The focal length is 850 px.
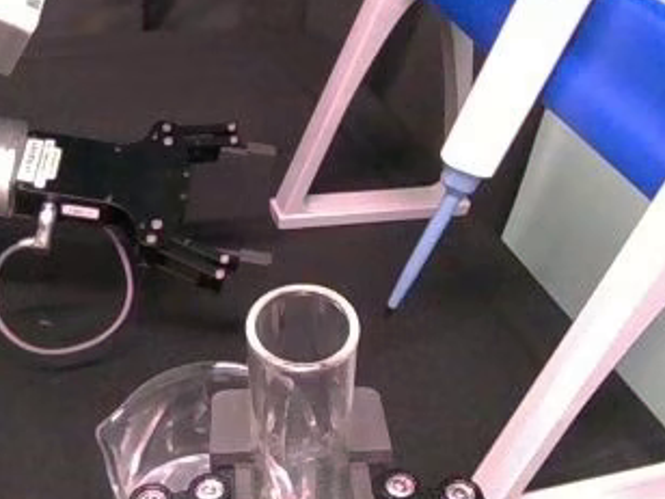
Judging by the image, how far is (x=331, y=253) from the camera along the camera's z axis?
0.643m

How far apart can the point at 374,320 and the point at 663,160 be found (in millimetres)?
266

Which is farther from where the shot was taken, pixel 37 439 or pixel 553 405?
pixel 37 439

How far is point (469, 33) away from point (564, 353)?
191 mm

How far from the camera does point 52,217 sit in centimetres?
46.1

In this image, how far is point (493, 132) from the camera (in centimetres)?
43.2

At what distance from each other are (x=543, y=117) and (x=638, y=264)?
0.706 meters

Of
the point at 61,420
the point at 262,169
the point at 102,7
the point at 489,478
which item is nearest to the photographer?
the point at 489,478

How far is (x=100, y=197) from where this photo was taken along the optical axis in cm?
46.4

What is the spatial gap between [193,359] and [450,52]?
0.282m

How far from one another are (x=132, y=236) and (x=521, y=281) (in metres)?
0.313

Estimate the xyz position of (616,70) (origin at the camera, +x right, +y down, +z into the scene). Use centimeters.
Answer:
(12.9, -8.2, 39.7)

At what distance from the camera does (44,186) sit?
0.456 meters

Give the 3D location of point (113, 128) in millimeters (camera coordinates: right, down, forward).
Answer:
(-191, -105, 721)

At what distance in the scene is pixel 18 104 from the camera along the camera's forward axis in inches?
28.50

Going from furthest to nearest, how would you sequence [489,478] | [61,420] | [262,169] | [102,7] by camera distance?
[102,7], [262,169], [61,420], [489,478]

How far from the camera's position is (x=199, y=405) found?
37.8 centimetres

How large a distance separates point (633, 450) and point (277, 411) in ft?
1.517

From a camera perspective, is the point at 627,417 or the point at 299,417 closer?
the point at 299,417

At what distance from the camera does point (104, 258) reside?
58.5 centimetres

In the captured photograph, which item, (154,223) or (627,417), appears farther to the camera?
(627,417)

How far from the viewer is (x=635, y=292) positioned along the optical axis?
1.224 ft

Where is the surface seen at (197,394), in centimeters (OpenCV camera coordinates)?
(-5.9, 6.2, 37.5)
